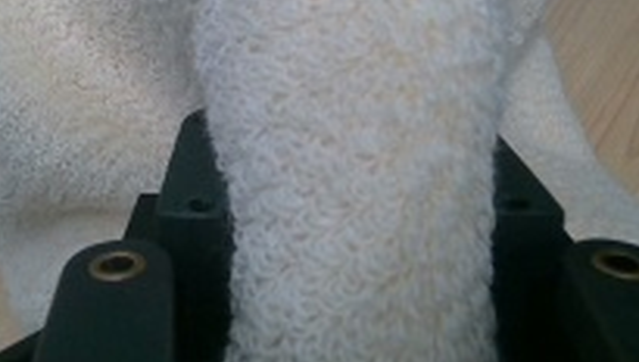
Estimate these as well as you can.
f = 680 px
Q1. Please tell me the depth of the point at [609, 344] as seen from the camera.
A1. Around 0.065 meters.

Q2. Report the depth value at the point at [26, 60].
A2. About 0.108 meters from the camera.

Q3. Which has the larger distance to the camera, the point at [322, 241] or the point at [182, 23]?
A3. The point at [182, 23] is further.

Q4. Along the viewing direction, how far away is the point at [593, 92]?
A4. The depth is 0.294 meters.

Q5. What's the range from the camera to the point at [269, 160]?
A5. It's 0.078 meters away.

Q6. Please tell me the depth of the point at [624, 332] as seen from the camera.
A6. 0.066 meters.

